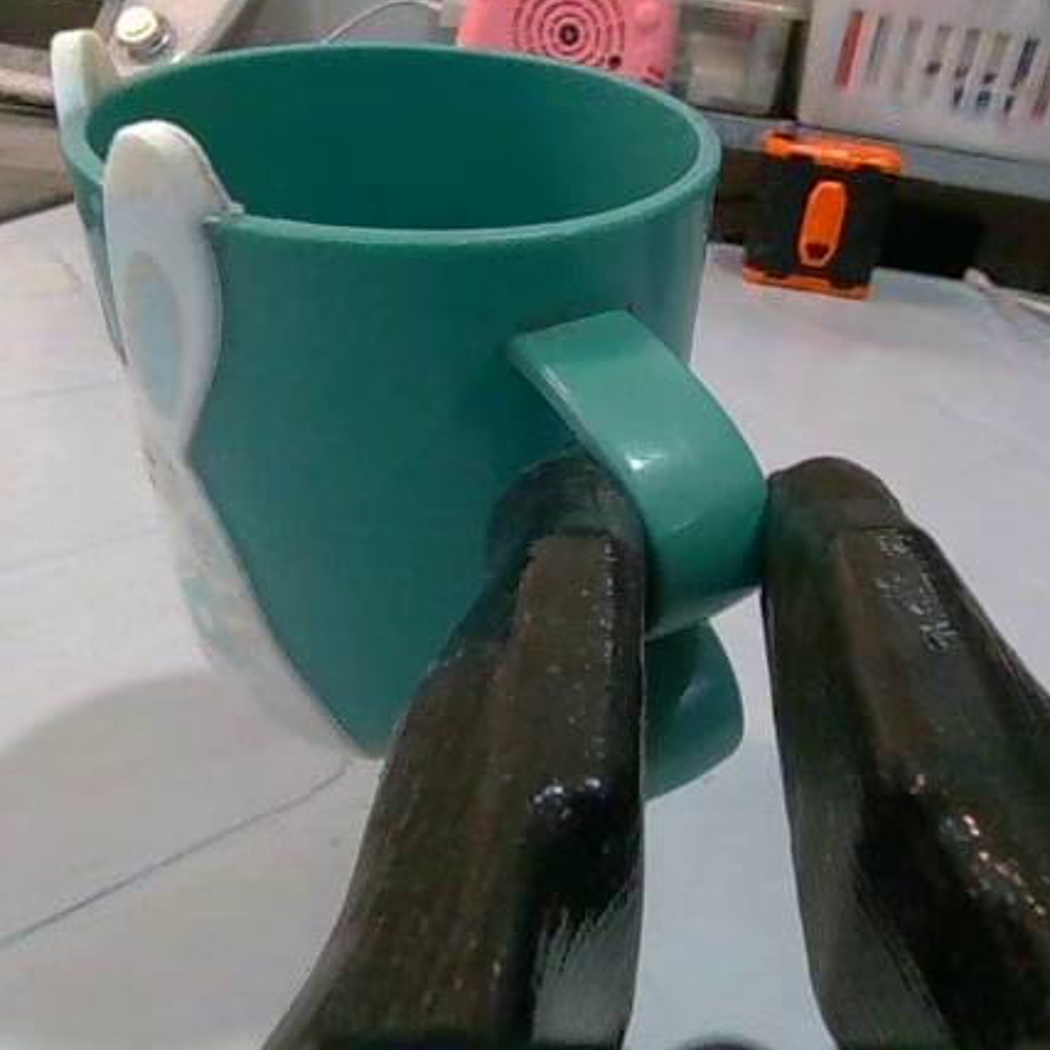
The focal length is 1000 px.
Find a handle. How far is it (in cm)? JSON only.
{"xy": [615, 384], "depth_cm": 10.0}
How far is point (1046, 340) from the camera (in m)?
0.568
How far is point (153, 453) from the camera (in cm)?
13.1
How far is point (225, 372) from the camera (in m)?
0.111
